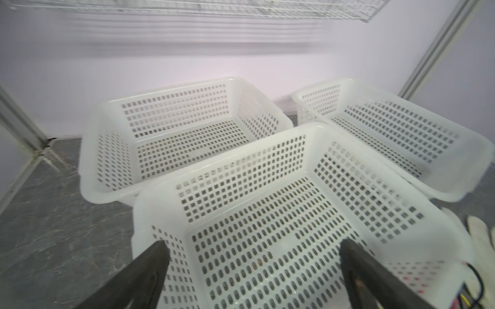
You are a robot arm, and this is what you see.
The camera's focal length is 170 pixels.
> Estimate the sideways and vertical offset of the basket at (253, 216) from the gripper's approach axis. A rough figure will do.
8mm right; 153mm down
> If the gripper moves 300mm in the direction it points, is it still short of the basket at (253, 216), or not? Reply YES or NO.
NO
